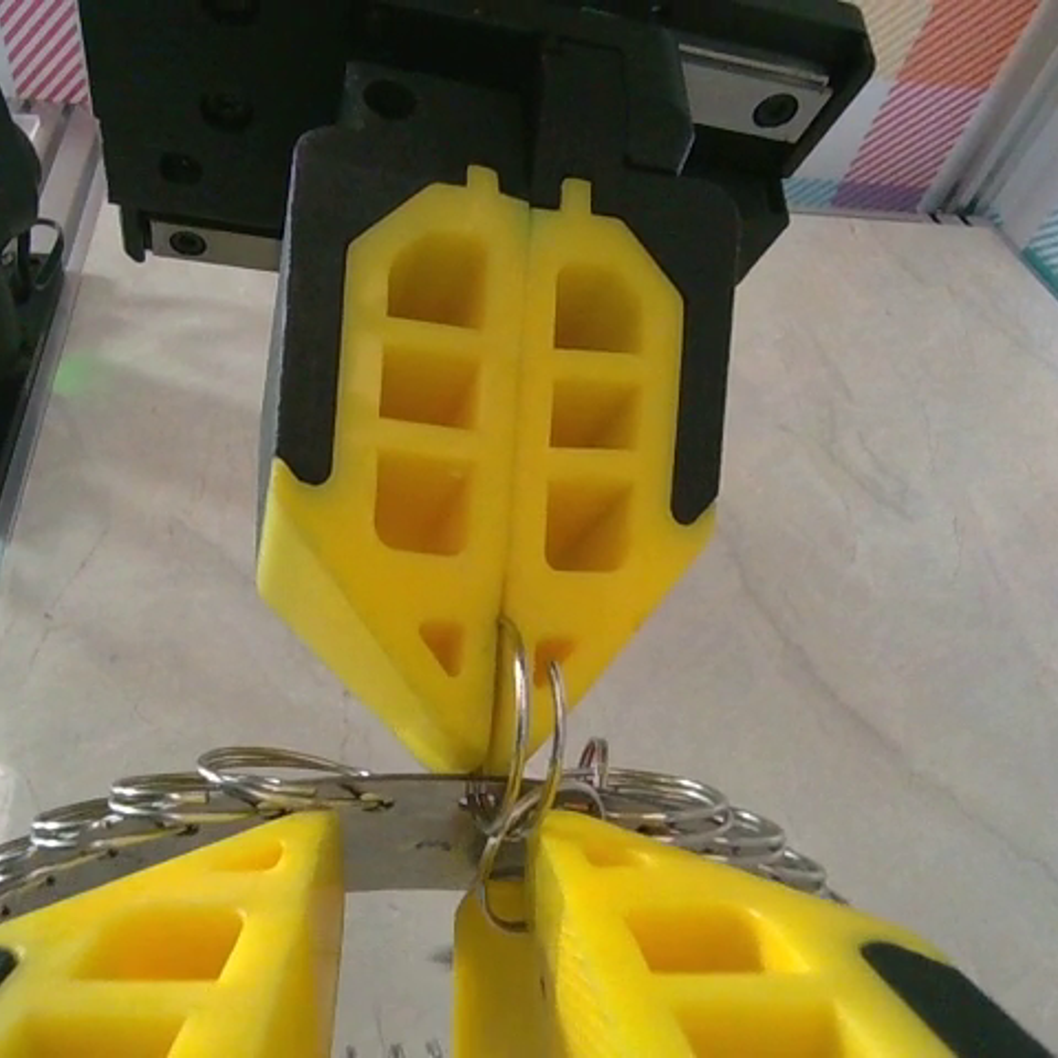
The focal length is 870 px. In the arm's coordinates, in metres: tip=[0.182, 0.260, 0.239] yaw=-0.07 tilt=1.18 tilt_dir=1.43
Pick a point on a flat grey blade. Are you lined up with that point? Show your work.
Flat grey blade: at (400, 827)
Spot straight below the gripper: (419, 895)
Error right in the picture ≈ -0.002 m
Error up in the picture ≈ 0.007 m
Picture right, in the arm's axes = (cos(yaw), sin(yaw)) = (cos(-0.07), sin(-0.07)) = (0.998, -0.070)
Picture up, in the arm's axes = (-sin(yaw), cos(yaw)) = (0.070, 0.998)
Move = error right · picture right + error up · picture up = -0.002 · (0.998, -0.070) + 0.007 · (0.070, 0.998) = (-0.002, 0.007) m
Target = tip + move = (0.182, 0.260) + (-0.002, 0.007) = (0.180, 0.267) m
Distance to move = √((-0.002)² + 0.007²) = 0.007 m
Lined up (within 0.02 m)? 0.007 < 0.02, so yes
